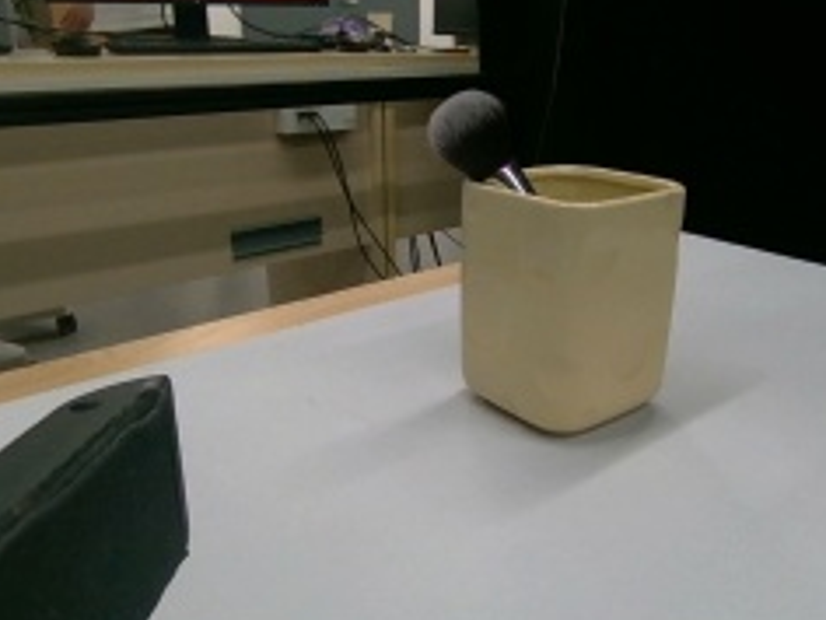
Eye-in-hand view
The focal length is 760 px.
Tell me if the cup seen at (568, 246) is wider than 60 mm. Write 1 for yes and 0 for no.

1

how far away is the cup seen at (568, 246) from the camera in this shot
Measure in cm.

31.0 cm

